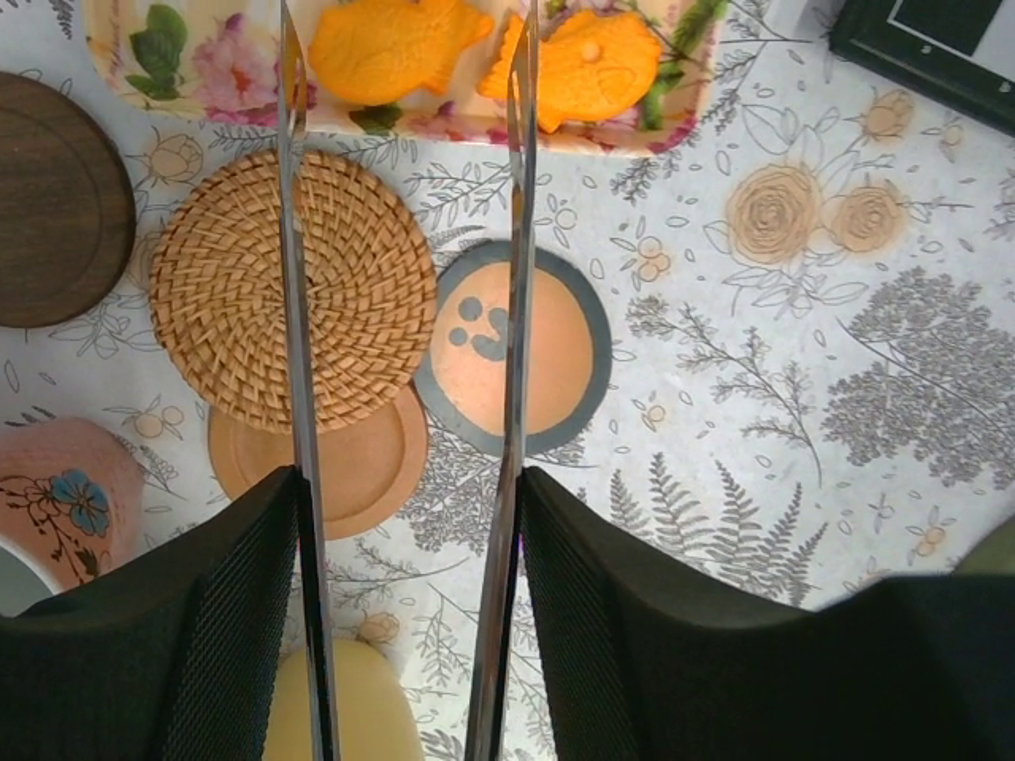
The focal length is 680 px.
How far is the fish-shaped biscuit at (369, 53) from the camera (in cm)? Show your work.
True span ≈ 5.2 cm
Opposite edges: (308, 53), (460, 53)
Apparent span = 460 − 308 = 152 px
Distance = focal length × true span / apparent span = 680 × 5.2 / 152 = 23.3 cm
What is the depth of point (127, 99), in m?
0.225
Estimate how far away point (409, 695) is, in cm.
33.4
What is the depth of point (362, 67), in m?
0.227
